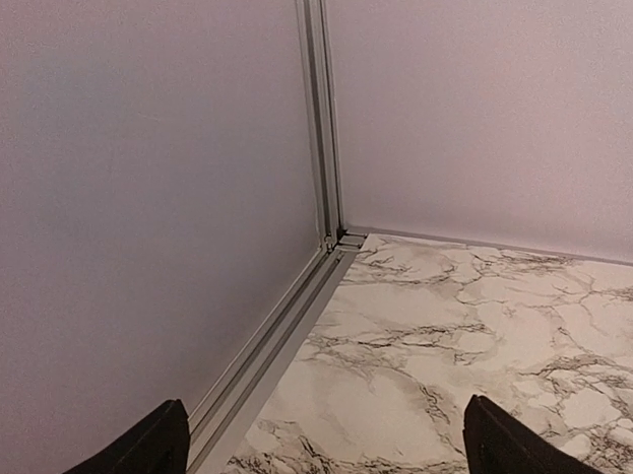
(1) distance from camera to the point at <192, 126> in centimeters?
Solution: Approximately 26.9 cm
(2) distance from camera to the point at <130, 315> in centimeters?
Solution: Approximately 22.6 cm
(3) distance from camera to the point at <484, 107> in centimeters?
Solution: Approximately 38.4 cm
